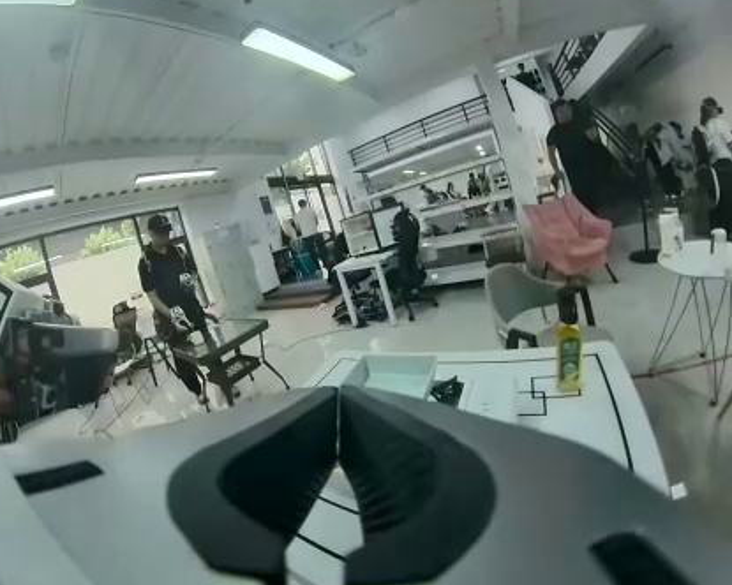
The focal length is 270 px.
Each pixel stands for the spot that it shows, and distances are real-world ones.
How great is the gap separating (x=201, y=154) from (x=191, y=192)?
65.19 inches

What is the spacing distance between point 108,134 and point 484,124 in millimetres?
4203

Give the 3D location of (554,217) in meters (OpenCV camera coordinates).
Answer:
(1.915, -0.699, 2.348)

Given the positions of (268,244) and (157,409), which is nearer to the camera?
(157,409)

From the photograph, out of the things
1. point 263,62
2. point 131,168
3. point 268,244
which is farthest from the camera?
point 268,244

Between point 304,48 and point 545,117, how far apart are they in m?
4.568

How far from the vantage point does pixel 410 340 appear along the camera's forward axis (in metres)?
2.428

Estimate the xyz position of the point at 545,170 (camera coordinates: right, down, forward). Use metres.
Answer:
(3.617, -2.300, 4.449)

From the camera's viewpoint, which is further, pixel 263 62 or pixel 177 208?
pixel 177 208

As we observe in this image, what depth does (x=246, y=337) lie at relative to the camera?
1880 millimetres

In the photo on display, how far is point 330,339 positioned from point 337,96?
10.065 feet

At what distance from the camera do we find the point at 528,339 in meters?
0.939

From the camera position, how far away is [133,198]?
11.115ft

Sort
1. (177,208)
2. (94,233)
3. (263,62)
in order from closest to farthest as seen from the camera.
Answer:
(263,62) → (94,233) → (177,208)

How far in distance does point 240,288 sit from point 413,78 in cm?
470.5

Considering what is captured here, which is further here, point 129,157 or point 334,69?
point 129,157

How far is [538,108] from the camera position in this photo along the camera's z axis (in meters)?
3.831

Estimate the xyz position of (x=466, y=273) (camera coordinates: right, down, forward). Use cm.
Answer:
(120.9, -20.6, 312.7)

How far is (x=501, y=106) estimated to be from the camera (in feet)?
8.182

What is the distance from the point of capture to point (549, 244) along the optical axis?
7.235 ft

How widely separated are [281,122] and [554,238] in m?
3.625

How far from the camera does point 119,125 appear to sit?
169.2cm

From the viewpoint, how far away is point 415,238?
2.728 metres
